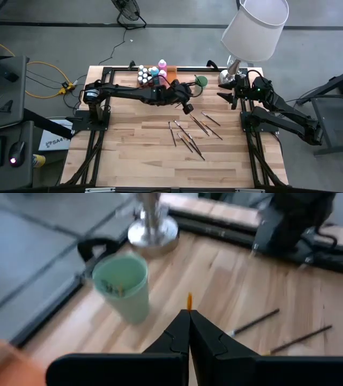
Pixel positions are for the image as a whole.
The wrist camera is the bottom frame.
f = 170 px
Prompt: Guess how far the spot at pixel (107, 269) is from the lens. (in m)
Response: 0.276 m

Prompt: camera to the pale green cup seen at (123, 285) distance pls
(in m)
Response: 0.302 m

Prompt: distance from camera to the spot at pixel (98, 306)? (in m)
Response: 0.350 m

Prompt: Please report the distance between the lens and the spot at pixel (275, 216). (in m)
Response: 0.446 m

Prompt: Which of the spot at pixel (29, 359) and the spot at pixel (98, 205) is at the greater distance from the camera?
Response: The spot at pixel (98, 205)

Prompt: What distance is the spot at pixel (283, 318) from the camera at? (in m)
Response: 0.315 m

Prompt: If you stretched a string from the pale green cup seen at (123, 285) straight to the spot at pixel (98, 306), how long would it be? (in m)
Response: 0.089 m

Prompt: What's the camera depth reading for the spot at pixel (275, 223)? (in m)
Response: 0.430 m

